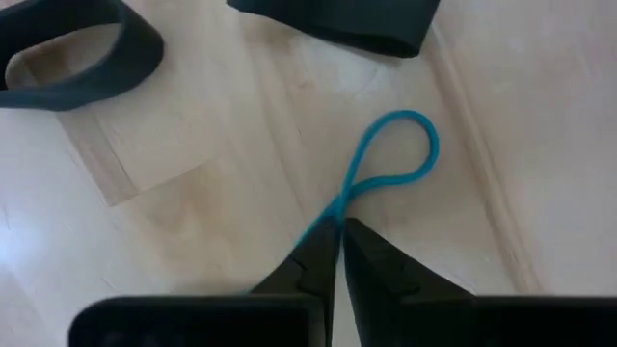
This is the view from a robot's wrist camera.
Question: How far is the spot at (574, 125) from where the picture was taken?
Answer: 9.1 centimetres

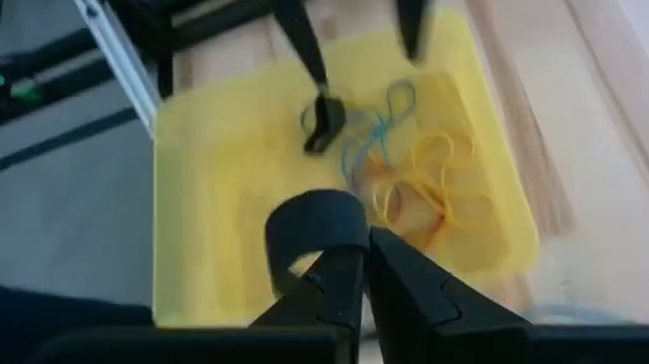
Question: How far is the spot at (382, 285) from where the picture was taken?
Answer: 8.8 centimetres

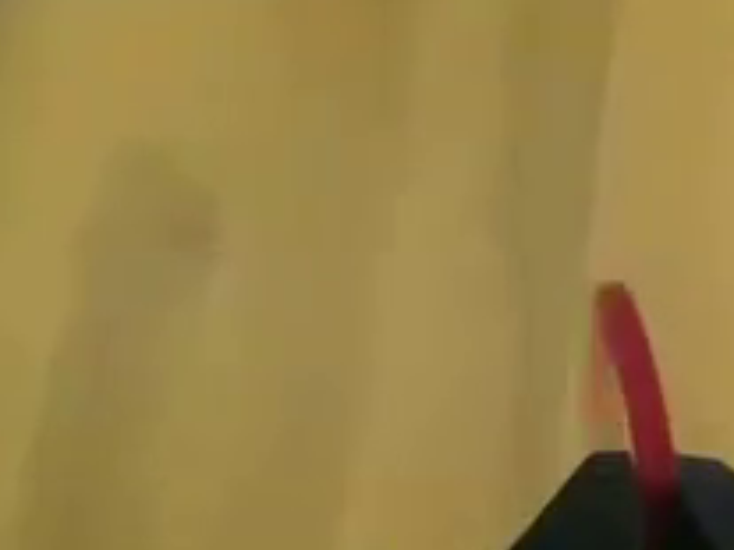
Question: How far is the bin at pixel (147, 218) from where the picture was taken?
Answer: 30.9 centimetres

